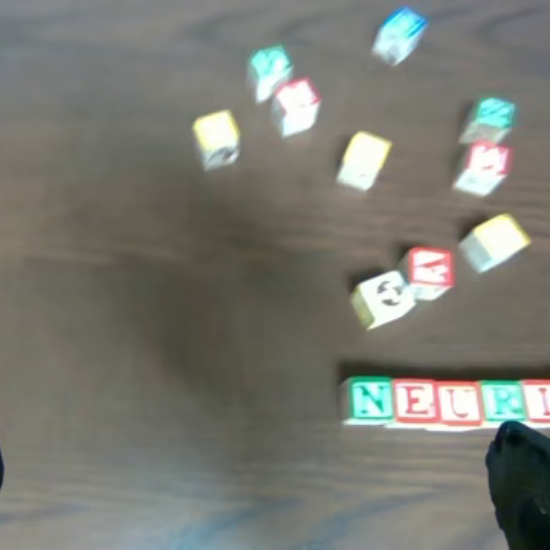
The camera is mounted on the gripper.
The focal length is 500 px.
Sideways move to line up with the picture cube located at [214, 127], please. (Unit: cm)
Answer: Just about 2.2 cm to the left.
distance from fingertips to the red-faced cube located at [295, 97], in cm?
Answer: 38.7 cm from the fingertips.
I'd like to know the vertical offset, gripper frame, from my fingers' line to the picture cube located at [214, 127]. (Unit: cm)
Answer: You need 0.1 cm up.
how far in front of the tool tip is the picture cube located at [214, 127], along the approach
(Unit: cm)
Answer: Estimated 35.4 cm.
